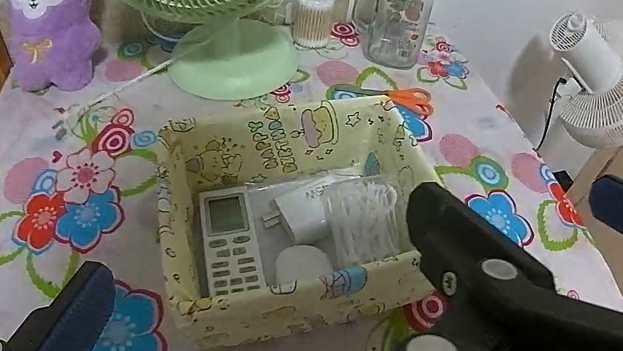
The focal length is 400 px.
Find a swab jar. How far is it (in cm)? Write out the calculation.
Location: (315, 15)
Endpoints: (292, 15), (332, 19)
Size in pixels = sqrt((332 - 292)^2 + (19 - 15)^2) = 40 px
Real size ≈ 5.6 cm
Depth = focal length * real size / size in pixels = 400 * 5.6 / 40 = 56.0 cm
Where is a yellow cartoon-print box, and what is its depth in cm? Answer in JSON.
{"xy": [305, 308], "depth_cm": 22.9}
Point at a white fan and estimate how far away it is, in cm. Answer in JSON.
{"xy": [604, 86], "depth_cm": 58.3}
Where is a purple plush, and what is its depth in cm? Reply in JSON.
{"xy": [52, 8], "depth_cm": 41.7}
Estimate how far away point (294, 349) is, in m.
0.28
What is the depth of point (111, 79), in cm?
50.3
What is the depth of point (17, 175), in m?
0.38
